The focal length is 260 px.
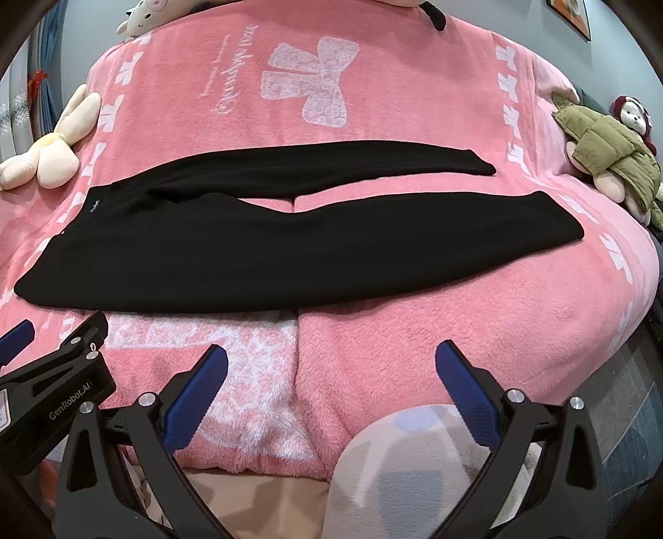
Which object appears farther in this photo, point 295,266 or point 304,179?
point 304,179

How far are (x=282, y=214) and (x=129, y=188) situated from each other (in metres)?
0.38

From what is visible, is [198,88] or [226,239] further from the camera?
[198,88]

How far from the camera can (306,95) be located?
1.574 feet

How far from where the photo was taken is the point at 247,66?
0.44 metres

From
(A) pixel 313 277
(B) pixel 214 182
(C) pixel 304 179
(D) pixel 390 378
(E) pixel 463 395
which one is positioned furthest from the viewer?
(C) pixel 304 179

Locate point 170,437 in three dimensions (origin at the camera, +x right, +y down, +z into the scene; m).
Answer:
(-0.049, 0.051, 0.054)

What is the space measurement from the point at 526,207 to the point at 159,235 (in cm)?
48.1

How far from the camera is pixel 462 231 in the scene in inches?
9.65

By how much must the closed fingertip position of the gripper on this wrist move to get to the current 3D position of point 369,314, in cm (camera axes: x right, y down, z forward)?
(3.0, -0.2, 7.1)

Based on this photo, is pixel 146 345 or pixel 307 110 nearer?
pixel 146 345

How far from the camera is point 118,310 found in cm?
17.2

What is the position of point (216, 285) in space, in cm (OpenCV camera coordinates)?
(-9.6, 1.2, 20.2)

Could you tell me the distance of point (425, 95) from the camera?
494 millimetres

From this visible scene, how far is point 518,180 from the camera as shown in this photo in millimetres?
411

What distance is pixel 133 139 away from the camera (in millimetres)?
416

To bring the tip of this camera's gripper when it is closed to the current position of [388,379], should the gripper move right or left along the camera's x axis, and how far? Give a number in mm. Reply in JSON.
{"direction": "right", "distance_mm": 38}

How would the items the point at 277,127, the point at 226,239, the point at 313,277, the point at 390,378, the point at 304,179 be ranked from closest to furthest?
the point at 390,378
the point at 313,277
the point at 226,239
the point at 304,179
the point at 277,127

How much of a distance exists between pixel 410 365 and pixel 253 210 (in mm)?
254

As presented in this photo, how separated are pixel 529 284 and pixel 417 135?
435 mm

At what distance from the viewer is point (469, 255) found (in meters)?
0.22

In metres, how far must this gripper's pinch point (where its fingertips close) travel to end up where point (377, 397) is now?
0.06

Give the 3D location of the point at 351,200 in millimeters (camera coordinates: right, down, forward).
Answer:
(28, -89, 316)

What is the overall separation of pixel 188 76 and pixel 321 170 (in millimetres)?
459

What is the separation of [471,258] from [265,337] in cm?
19.6

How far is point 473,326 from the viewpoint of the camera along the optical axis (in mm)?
176

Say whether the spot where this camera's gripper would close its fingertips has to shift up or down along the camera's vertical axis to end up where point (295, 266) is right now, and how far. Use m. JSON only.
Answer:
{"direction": "up", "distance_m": 0.040}
